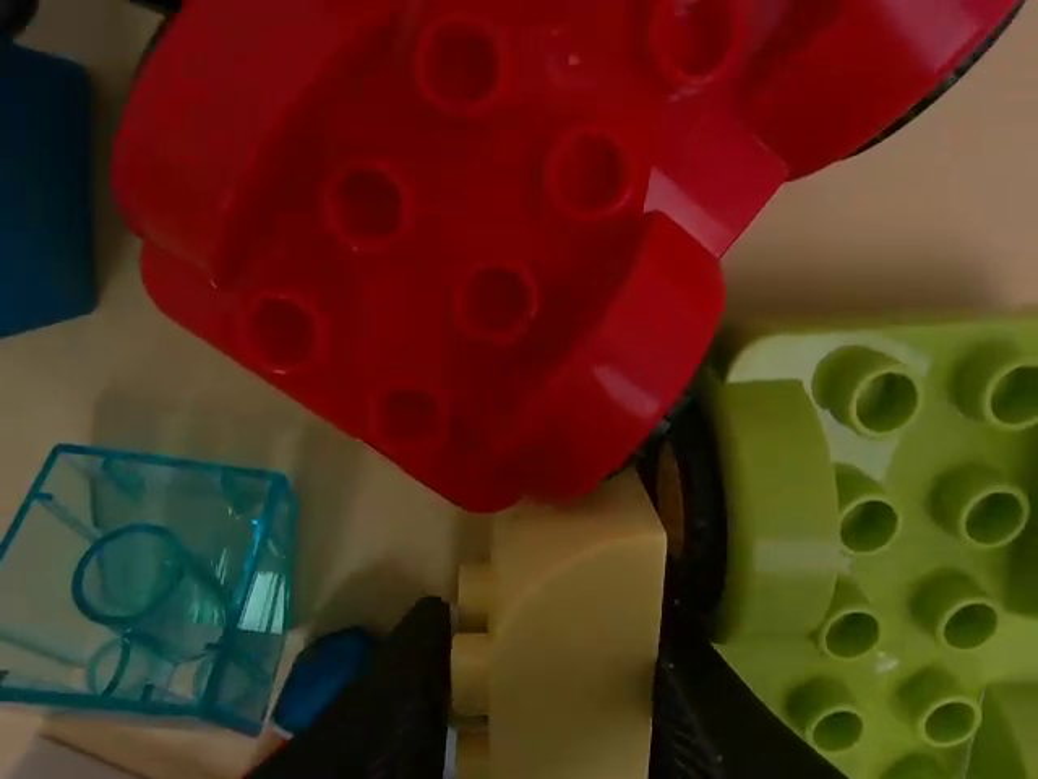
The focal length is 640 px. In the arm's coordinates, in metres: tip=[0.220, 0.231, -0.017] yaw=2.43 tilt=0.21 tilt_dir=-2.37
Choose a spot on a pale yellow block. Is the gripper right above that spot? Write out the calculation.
Pale yellow block: pixel (576, 635)
Spot straight below the gripper: (536, 625)
Error right in the picture: about 0.005 m
Error up in the picture: about 0.013 m
Picture right, in the arm's axes = (cos(yaw), sin(yaw)) = (cos(2.43), sin(2.43)) = (-0.757, 0.653)
Picture up, in the arm's axes = (-sin(yaw), cos(yaw)) = (-0.653, -0.757)
Move = error right * picture right + error up * picture up = 0.005 * (-0.757, 0.653) + 0.013 * (-0.653, -0.757) = (-0.012, -0.007) m
Target = tip + move = (0.220, 0.231) + (-0.012, -0.007) = (0.208, 0.224) m
Length of the move = sqrt((-0.012)^2 + (-0.007)^2) = 0.014 m
Lined up (within 0.02 m)? 0.014 < 0.02, so yes
